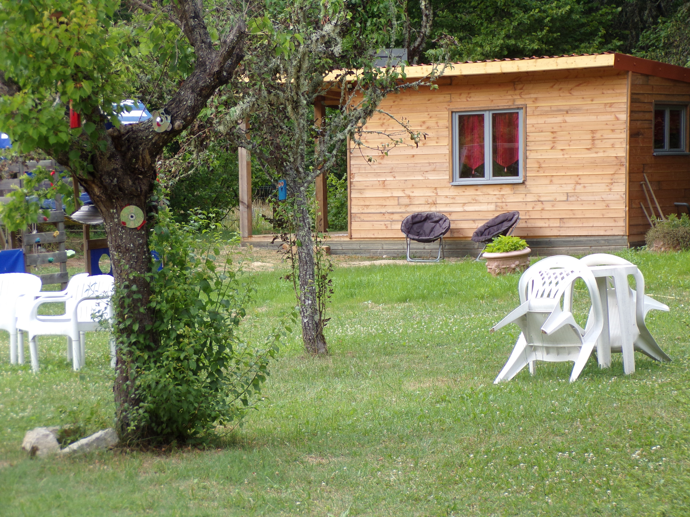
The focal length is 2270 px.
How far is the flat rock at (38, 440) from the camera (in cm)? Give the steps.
Opposite edges: (21, 445), (59, 445)
True size ~ 19.0 cm
Size in the image = 59 - 21 = 38 px
Depth = focal length * true size / size in the image = 2270 * 19.0 / 38 = 1135.0 cm
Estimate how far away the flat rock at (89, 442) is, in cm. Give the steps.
Opposite edges: (60, 453), (117, 434)
True size ~ 30.2 cm
Size in the image = sqrt((117 - 60)**2 + (453 - 434)**2) = 60 px
Depth = focal length * true size / size in the image = 2270 * 30.2 / 60 = 1142.6 cm
